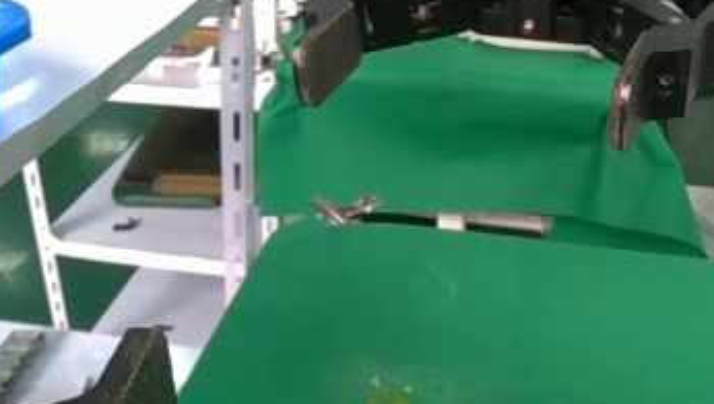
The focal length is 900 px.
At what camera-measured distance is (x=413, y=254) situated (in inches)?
34.49

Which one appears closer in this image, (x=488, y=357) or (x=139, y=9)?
(x=139, y=9)

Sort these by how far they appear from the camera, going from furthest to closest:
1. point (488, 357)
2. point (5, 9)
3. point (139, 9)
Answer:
1. point (488, 357)
2. point (139, 9)
3. point (5, 9)

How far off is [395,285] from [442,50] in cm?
70.7

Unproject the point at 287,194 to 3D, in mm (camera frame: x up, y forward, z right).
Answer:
(9, 1448, -108)

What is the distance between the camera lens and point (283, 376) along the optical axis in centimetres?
70.9

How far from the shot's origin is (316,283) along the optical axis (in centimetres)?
82.6

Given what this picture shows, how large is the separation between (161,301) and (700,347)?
4.446 feet

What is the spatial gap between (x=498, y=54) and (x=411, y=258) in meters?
0.655

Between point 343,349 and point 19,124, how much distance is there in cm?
36.9

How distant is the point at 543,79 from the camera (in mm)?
1364

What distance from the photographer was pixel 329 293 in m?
0.809

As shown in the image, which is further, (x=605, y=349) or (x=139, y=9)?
(x=605, y=349)

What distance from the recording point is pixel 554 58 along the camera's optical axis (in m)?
1.433

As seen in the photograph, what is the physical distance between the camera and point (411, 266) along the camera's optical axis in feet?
2.806

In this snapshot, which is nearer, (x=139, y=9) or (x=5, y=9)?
(x=5, y=9)

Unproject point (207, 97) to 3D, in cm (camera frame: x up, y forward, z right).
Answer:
(17.0, 153.6, -24.7)

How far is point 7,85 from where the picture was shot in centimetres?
49.2

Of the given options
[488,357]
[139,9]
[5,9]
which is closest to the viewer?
[5,9]

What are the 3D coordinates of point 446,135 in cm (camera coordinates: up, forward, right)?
(9.9, 137.7, 13.8)

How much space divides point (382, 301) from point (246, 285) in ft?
0.409

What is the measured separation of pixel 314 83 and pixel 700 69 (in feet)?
0.402

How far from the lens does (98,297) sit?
2065 millimetres
